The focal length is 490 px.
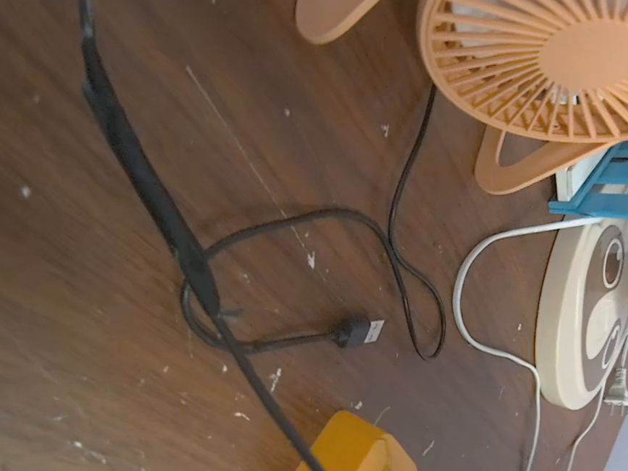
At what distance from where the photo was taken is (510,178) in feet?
0.900

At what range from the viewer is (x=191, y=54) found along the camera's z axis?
0.187 metres

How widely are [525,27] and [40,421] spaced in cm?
20.6

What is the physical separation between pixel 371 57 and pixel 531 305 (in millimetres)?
235

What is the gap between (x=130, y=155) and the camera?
6.74 inches

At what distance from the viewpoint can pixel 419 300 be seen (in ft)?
0.914

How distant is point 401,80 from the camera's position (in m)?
0.250

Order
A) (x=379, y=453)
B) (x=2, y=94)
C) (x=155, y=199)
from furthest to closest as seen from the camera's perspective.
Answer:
(x=379, y=453) → (x=155, y=199) → (x=2, y=94)

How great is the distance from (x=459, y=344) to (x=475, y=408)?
6.0 centimetres

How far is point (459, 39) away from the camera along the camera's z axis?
0.627ft

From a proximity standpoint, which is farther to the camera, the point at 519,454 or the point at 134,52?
the point at 519,454

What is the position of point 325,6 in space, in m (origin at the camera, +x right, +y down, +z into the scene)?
(0.006, -0.074, 0.190)

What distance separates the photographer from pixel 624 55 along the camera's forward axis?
17.2cm

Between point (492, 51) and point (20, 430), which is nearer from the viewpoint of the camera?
point (20, 430)

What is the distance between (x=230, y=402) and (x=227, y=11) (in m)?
0.142

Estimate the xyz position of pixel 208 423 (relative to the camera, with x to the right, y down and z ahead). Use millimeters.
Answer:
(-43, 75, 204)

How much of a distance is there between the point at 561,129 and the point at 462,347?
154 millimetres

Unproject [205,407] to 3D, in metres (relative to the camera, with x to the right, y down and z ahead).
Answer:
(-0.044, 0.068, 0.204)

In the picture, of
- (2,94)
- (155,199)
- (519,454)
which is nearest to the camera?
(2,94)

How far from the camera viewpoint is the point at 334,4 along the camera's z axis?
7.37 inches

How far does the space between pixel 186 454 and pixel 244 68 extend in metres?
0.143

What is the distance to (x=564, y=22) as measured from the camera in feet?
0.563

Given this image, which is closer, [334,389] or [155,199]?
[155,199]
